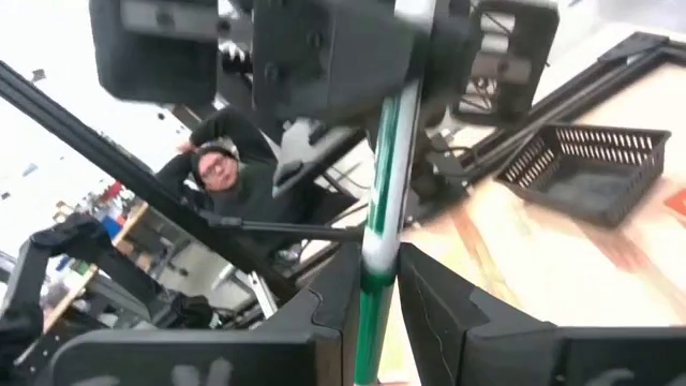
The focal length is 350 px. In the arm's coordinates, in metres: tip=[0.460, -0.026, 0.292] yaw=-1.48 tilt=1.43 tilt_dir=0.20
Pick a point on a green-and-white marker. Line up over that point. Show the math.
Green-and-white marker: at (393, 143)
Spot straight below the gripper: below the image
Error right in the image ≈ 0.024 m
Error up in the image ≈ 0.002 m
Image right, in the arm's axes = (cos(yaw), sin(yaw)) = (cos(-1.48), sin(-1.48)) = (0.091, -0.996)
Image up, in the arm's axes = (-sin(yaw), cos(yaw)) = (0.996, 0.091)
Move = error right * image right + error up * image up = 0.024 * (0.091, -0.996) + 0.002 * (0.996, 0.091) = (0.004, -0.024) m
Goal = tip + move = (0.460, -0.026) + (0.004, -0.024) = (0.464, -0.050) m
Distance to move = sqrt(0.004^2 + (-0.024)^2) = 0.024 m
Lined up already (within 0.02 m)? 0.024 >= 0.02, so no
